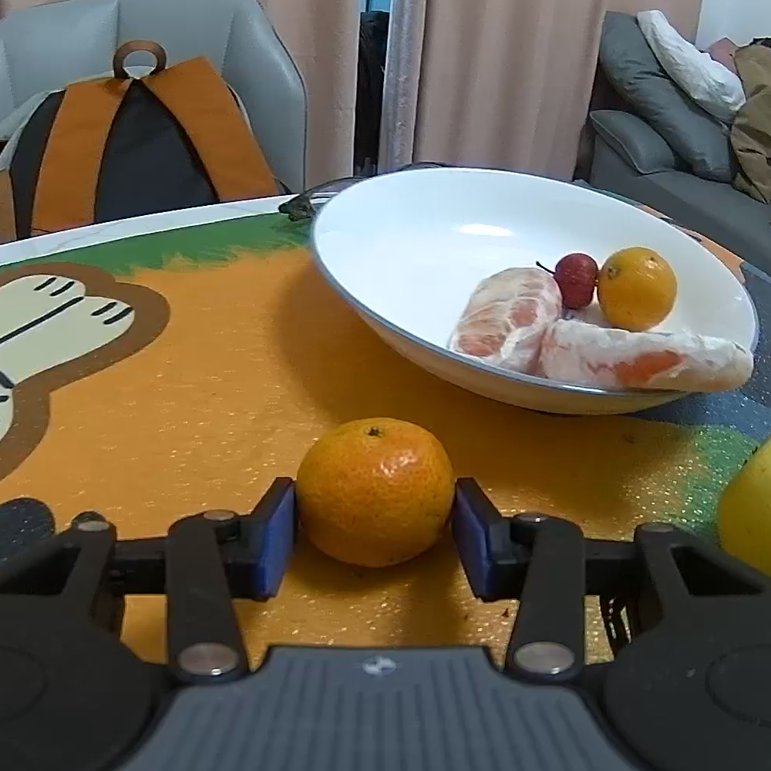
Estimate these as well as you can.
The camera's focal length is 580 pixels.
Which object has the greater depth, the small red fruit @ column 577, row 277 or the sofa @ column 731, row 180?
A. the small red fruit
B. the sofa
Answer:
B. the sofa
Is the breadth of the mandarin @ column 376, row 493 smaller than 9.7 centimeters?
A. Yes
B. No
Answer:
A. Yes
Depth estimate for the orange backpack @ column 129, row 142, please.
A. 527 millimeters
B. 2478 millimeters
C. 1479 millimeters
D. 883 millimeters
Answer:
A. 527 millimeters
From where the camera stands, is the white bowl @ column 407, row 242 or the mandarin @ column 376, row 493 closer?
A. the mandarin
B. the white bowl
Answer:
A. the mandarin
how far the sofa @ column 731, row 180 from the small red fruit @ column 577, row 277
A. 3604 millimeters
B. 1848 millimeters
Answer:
B. 1848 millimeters
